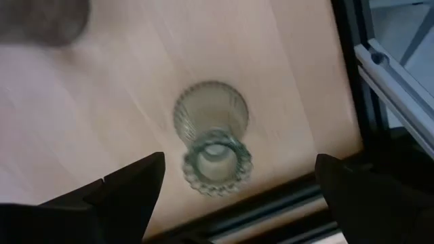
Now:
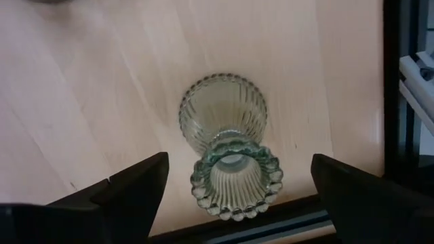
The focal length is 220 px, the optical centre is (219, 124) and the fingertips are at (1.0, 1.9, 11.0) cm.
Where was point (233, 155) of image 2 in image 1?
[212, 145]
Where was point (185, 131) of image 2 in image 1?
[180, 134]
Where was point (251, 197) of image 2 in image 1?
[233, 177]
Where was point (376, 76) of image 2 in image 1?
[338, 64]
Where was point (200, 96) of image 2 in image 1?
[188, 103]
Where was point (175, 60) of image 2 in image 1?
[164, 77]
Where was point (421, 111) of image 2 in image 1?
[380, 93]
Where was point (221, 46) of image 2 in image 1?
[200, 60]
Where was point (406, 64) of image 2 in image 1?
[360, 51]
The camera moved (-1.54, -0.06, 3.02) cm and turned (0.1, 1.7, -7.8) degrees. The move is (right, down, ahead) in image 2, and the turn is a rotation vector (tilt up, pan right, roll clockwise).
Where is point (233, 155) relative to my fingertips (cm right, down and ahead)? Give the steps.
In image 1: (212, 145)
Lens distortion: small
With the camera's turn undone = (212, 145) rotated by (-0.1, -1.7, 7.8) degrees = (203, 144)
Shift in x = 203 - 233 = -30 px
Pixels from centre = 203 - 219 = -16 px
Depth = (focal length × move right - pixels from centre × move ahead) / shift = (220 × (-1.54) - (-16) × 3.02) / (-30) = (-338.8 - (-48.32)) / (-30) = -290.48 / (-30) = 9.7 cm
Right of the camera = (x - centre x) × depth / focal length = (233 - 219) × 9.7 / 220 = 0.6 cm
Down from the camera = (y - centre y) × depth / focal length = (155 - 124) × 9.7 / 220 = 1.4 cm
From the fingertips = (right, down, depth) - fingertips = (0.6, 1.4, 9.7) - (1.0, 1.9, 11.0) = (-0.4, -0.5, -1.3) cm
Between the fingers? yes
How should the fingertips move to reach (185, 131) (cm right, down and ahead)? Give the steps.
In image 1: (180, 134)
Lens distortion: small
With the camera's turn undone = (180, 134) rotated by (-0.1, -1.7, 7.8) degrees = (172, 129)
Shift in x = 172 - 185 = -13 px
Pixels from centre = 172 - 219 = -47 px
Depth = (focal length × move right - pixels from centre × move ahead) / shift = (220 × (-1.54) - (-47) × 3.02) / (-13) = (-338.8 - (-141.94)) / (-13) = -196.86 / (-13) = 15.1 cm
Right of the camera = (x - centre x) × depth / focal length = (185 - 219) × 15.1 / 220 = -2.3 cm
Down from the camera = (y - centre y) × depth / focal length = (131 - 124) × 15.1 / 220 = 0.5 cm
From the fingertips = (right, down, depth) - fingertips = (-2.3, 0.5, 15.1) - (1.0, 1.9, 11.0) = (-3.3, -1.4, 4.1) cm
Between the fingers? no
